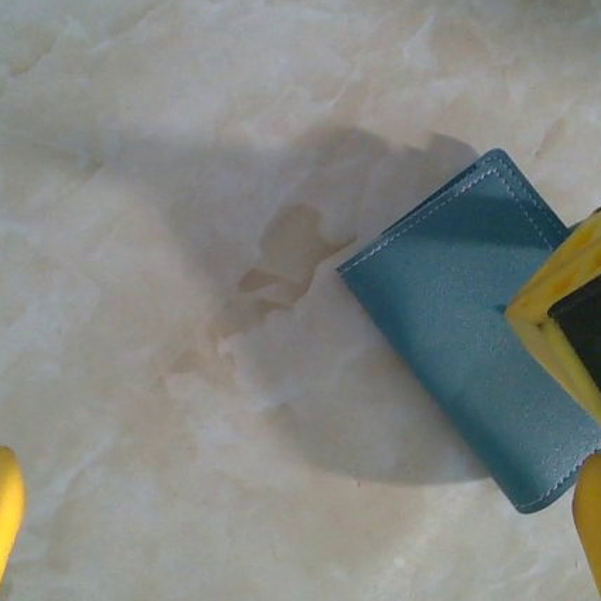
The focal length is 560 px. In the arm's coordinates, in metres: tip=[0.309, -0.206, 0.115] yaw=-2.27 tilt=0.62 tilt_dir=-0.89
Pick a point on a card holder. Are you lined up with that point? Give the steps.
Card holder: at (436, 281)
Where the gripper would land, going straight down: (258, 420)
Gap right in the picture ≈ 0.059 m
Gap up in the picture ≈ 0.048 m
Picture right, in the arm's axes = (cos(yaw), sin(yaw)) = (cos(-2.27), sin(-2.27)) = (-0.644, -0.765)
Picture up, in the arm's axes = (-sin(yaw), cos(yaw)) = (0.765, -0.644)
Move = gap right × picture right + gap up × picture up = 0.059 × (-0.644, -0.765) + 0.048 × (0.765, -0.644) = (-0.001, -0.076) m
Goal = tip + move = (0.309, -0.206) + (-0.001, -0.076) = (0.308, -0.282) m
Distance to move = √((-0.001)² + (-0.076)²) = 0.076 m
Lined up (within 0.02 m)? 0.076 ≥ 0.02, so no
